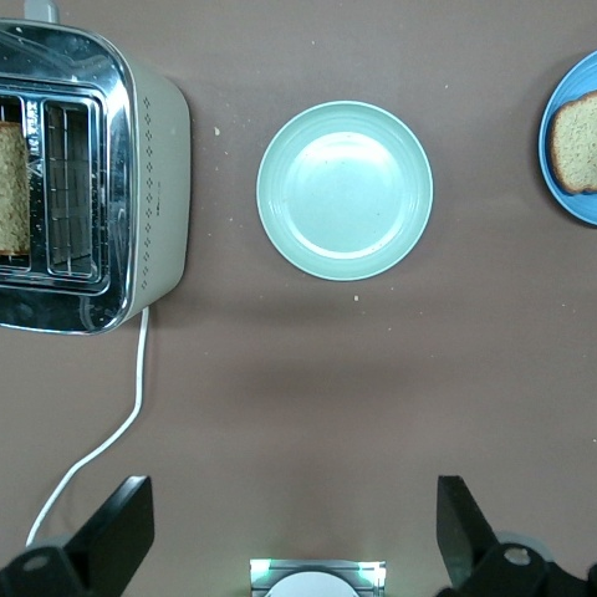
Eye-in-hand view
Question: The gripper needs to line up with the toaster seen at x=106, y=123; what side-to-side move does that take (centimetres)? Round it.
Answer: 16 centimetres to the left

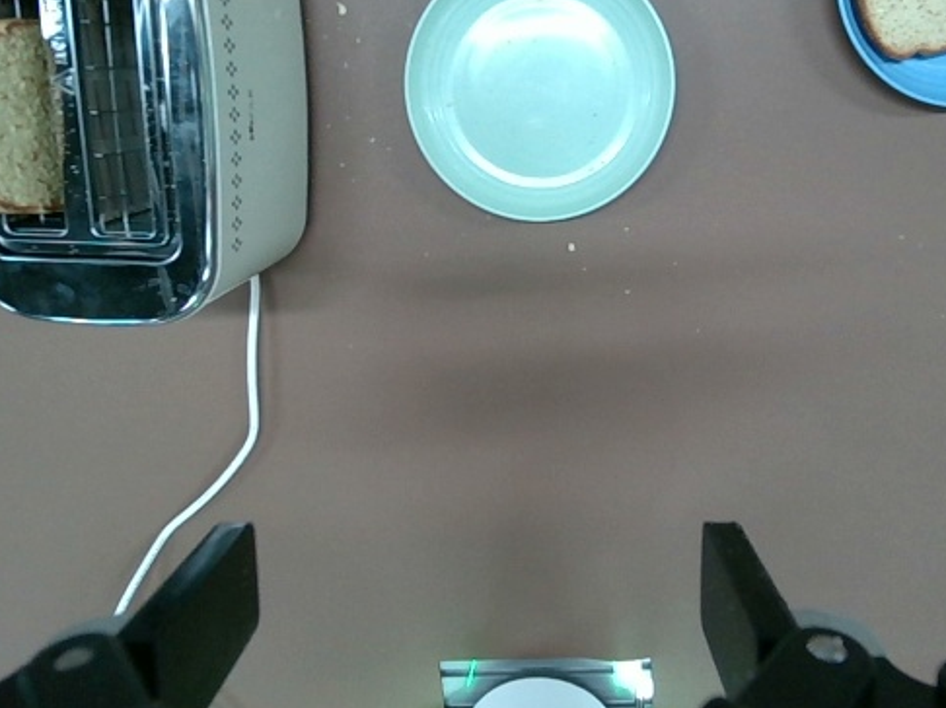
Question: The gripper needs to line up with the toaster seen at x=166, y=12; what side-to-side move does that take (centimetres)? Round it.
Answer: 19 centimetres to the left

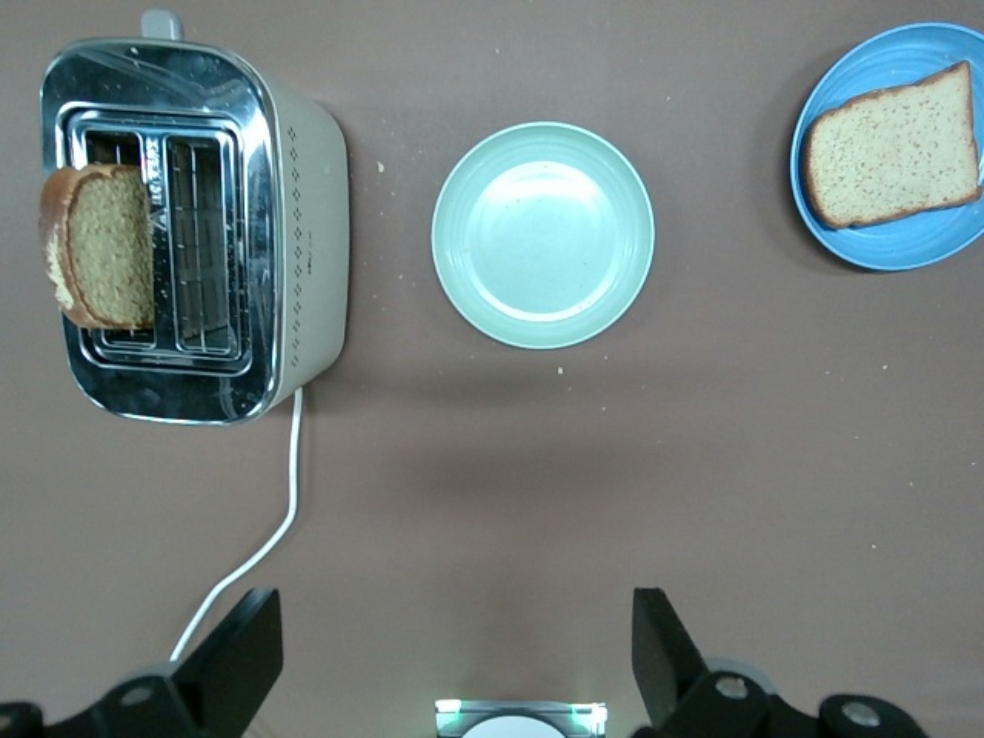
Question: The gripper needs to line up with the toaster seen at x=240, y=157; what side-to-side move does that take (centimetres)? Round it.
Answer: 15 centimetres to the left

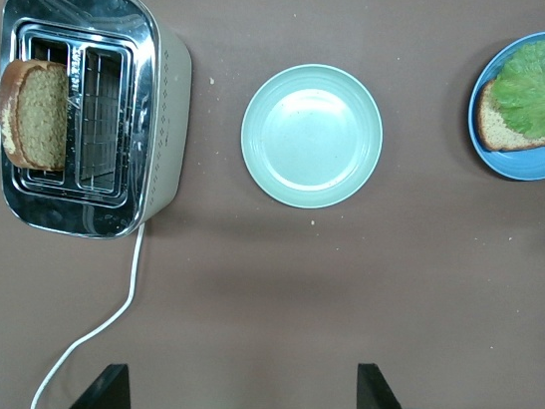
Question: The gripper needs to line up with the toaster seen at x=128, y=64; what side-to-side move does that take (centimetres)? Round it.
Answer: 13 centimetres to the left

